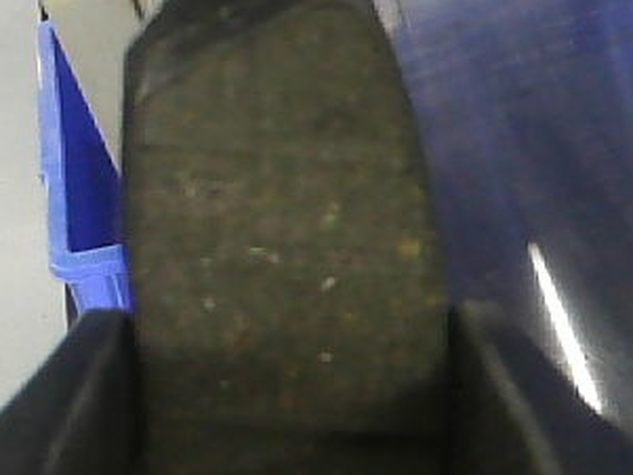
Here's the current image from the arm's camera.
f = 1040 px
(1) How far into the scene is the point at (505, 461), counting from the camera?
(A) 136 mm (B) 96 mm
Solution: B
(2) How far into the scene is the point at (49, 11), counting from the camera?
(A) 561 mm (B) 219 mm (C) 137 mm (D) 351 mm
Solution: A
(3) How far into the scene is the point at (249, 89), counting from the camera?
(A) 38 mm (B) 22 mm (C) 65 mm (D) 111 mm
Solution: D
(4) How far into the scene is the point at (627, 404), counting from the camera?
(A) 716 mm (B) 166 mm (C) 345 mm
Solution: C
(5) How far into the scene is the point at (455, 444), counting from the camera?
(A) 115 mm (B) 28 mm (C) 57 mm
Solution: A
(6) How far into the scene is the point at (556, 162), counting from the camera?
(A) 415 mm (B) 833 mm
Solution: A
